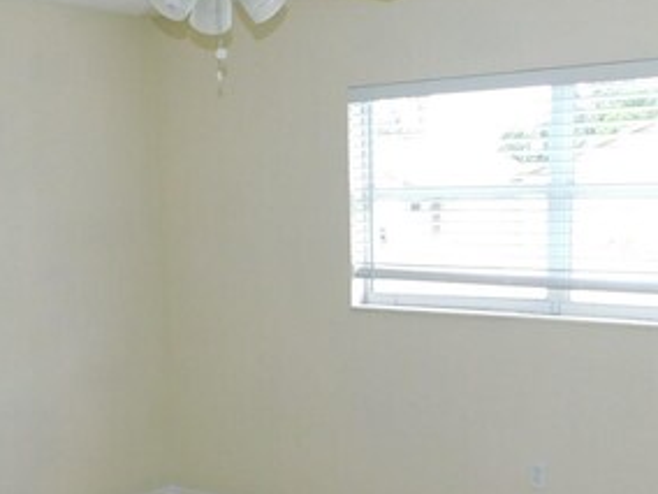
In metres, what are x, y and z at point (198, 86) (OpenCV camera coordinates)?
(-0.63, -0.75, 4.70)

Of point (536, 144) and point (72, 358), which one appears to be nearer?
point (536, 144)

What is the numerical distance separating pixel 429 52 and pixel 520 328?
1165 millimetres

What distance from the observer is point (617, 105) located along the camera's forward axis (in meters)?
3.58

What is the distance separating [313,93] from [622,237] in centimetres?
149

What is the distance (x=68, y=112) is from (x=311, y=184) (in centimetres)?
117

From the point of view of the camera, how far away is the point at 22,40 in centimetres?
426

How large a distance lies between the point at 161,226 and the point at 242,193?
571mm

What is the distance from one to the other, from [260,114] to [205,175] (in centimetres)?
45

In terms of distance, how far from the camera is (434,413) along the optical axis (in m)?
4.03

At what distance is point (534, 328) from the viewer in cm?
375

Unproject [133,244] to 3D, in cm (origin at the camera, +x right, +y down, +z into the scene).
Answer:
(-97, 0, 477)

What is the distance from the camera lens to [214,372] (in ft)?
15.6

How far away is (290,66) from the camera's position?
4352 mm

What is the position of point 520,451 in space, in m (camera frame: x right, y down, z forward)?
(0.77, 0.82, 3.79)

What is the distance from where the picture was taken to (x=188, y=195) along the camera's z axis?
4.79 m

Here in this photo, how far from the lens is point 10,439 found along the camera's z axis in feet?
13.8

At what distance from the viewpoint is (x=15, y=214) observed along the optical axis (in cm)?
424

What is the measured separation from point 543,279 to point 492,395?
52cm

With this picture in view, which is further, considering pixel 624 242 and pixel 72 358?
pixel 72 358

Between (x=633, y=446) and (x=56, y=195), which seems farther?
(x=56, y=195)
